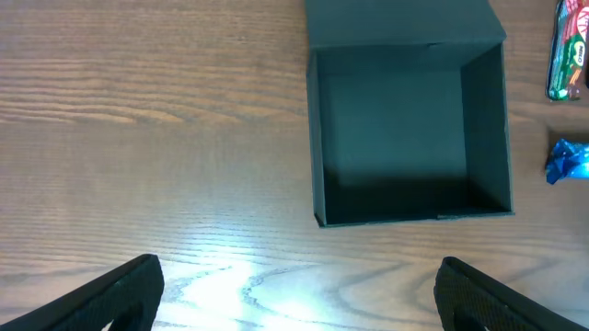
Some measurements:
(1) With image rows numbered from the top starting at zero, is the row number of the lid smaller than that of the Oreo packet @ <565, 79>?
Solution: yes
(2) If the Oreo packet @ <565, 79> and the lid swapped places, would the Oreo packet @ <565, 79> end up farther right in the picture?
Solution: no
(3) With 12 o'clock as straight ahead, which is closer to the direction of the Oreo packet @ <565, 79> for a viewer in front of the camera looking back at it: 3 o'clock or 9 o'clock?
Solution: 9 o'clock
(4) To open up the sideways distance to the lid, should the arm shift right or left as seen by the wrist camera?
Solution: left
